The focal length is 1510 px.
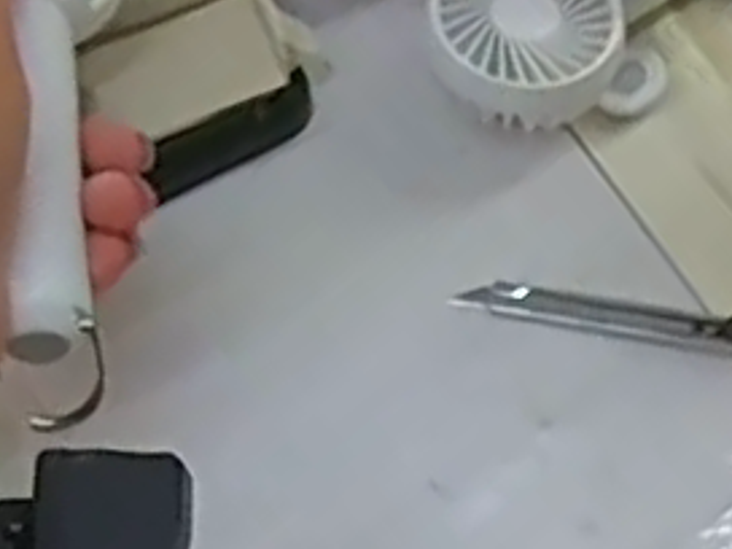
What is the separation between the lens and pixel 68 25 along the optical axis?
0.400 meters

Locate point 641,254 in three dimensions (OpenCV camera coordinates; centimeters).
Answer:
(8.1, -0.6, 44.0)

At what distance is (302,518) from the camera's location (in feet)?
1.321

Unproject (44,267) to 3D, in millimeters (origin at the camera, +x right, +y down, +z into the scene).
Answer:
(-75, -1, 355)

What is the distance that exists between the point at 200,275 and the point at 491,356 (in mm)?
86

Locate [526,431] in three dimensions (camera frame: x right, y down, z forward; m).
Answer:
(0.045, 0.044, 0.416)

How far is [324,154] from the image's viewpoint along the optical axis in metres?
0.457

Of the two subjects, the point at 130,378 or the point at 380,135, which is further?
the point at 380,135

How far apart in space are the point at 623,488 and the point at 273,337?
0.346ft

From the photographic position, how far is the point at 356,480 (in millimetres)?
409

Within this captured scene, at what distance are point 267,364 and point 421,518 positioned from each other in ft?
0.197

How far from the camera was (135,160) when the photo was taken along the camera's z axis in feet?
1.240

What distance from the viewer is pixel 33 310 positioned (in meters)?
0.350

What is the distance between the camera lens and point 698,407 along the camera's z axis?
16.45 inches

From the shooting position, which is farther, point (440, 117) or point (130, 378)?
point (440, 117)

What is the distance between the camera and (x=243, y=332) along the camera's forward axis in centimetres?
42.2

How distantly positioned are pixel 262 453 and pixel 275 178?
0.088 metres

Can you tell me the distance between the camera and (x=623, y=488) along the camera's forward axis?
1.343ft

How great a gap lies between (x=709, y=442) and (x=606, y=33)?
4.81 inches

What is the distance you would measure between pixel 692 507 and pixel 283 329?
0.123 m
